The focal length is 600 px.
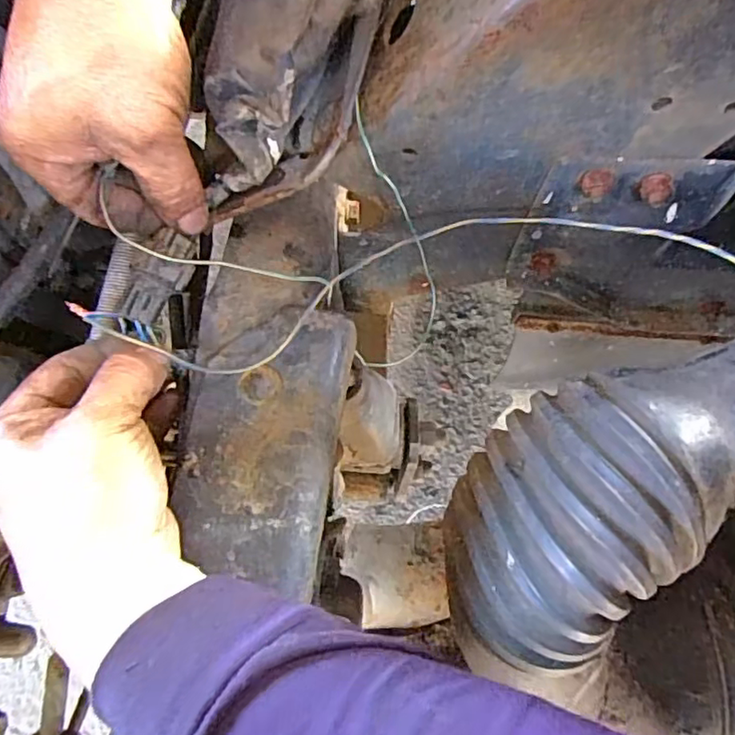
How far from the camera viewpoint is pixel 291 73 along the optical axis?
0.260 m

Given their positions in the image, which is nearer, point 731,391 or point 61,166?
point 61,166

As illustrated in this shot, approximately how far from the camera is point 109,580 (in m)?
0.235

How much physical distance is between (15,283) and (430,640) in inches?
16.18

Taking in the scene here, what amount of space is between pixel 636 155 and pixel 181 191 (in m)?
0.227

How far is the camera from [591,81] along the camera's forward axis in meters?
0.266

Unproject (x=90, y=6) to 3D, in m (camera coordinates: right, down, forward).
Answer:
(-0.102, -0.134, 0.219)

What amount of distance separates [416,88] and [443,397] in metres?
0.717

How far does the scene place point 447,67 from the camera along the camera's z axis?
26.5 centimetres

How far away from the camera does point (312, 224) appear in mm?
350

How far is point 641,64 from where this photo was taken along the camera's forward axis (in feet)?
0.840

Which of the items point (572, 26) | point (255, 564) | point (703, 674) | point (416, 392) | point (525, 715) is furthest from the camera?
point (416, 392)

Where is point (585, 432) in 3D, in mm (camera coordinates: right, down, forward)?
(106, 31, 295)

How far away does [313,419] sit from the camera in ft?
1.014

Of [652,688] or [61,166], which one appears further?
[652,688]

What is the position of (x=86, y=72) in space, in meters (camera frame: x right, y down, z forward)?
(-0.108, -0.113, 0.228)

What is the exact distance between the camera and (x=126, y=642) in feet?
0.699

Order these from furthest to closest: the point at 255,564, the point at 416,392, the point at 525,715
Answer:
the point at 416,392
the point at 255,564
the point at 525,715

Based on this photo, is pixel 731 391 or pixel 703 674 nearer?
pixel 731 391

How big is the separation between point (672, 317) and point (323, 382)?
0.303 m

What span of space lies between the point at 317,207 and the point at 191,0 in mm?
122

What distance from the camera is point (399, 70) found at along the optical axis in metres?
0.290

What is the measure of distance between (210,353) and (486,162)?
17.9 centimetres
